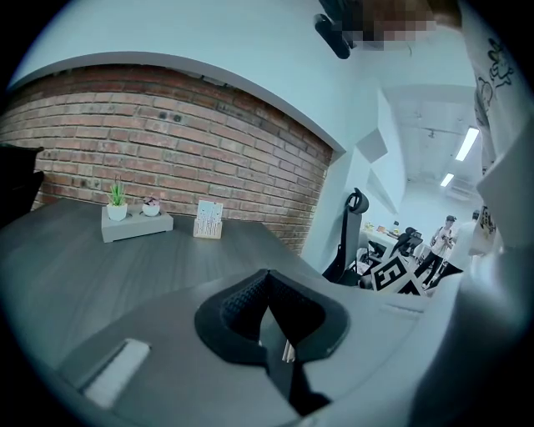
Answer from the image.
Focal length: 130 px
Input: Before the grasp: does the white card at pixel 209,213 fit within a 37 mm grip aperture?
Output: No
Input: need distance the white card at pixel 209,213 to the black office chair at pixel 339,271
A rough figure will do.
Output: 909 mm
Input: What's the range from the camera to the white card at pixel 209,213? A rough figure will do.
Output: 442 mm
